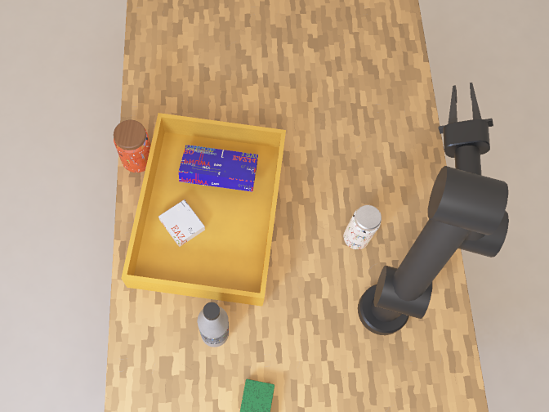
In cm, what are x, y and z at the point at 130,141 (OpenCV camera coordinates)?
(-31.4, -14.1, 129.5)

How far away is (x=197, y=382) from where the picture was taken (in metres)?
1.239

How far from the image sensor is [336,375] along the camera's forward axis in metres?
1.263

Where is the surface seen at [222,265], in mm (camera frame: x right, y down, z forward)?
(-116, 132, 1333)

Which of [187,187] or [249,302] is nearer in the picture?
[249,302]

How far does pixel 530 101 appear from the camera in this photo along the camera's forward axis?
242.0 centimetres

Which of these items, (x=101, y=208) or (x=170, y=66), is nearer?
(x=170, y=66)

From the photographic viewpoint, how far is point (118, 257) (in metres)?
1.326

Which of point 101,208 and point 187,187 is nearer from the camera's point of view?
point 187,187

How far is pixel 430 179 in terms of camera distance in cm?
145.0

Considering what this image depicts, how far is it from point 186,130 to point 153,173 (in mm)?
138

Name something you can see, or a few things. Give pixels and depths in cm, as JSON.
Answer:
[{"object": "jar", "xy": [132, 145], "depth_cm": 129.1}, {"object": "box", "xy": [181, 222], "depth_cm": 133.7}]

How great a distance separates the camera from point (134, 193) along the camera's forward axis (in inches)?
54.58

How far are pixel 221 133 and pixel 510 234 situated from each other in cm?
128.2

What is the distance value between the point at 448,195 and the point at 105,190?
5.131 feet

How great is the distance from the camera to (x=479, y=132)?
105.3cm

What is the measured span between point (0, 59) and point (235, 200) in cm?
148.4

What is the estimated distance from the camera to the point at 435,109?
5.002 ft
